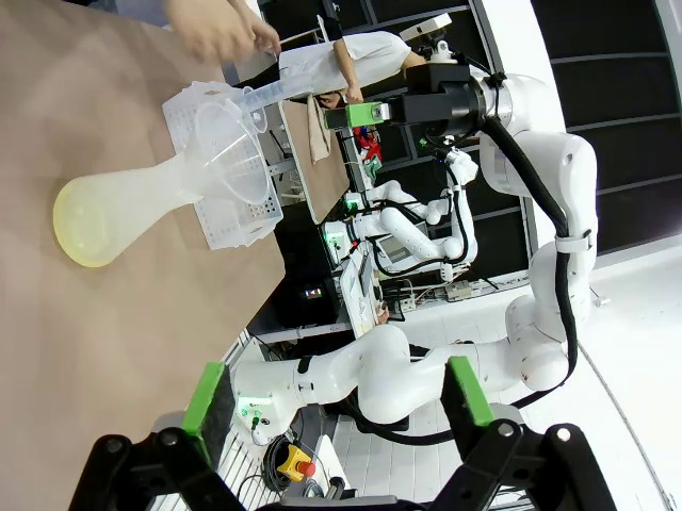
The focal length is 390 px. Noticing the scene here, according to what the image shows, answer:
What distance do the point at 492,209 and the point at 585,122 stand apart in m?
1.611

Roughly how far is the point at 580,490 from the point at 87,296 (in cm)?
44.3

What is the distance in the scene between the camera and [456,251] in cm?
193.9

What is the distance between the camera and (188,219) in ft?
1.922

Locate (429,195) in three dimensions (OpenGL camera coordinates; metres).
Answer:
(1.071, 0.801, -4.473)

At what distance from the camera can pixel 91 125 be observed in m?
0.396

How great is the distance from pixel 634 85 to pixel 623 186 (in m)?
1.313

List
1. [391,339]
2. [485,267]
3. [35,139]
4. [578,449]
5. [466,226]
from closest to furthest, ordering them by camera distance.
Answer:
[578,449]
[35,139]
[391,339]
[466,226]
[485,267]

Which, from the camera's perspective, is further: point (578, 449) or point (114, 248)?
point (114, 248)

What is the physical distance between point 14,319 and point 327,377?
0.627 meters

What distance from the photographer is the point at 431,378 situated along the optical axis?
2.369 feet

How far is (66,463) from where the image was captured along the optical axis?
0.265 m

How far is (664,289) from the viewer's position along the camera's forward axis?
3.346 metres

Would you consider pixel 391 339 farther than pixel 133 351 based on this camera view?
Yes

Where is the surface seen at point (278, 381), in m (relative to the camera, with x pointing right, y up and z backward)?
(-0.134, -0.259, -0.805)

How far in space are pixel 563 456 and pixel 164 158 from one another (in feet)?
2.016

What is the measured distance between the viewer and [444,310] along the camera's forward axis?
14.613 ft

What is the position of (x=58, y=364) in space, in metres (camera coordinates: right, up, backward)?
(-0.276, -0.100, -0.297)

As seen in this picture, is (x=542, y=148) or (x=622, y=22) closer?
(x=542, y=148)

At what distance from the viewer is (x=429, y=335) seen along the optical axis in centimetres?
406.7

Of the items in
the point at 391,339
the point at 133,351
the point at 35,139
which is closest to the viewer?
the point at 35,139

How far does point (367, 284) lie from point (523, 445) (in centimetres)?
231.9

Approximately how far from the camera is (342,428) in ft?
10.683
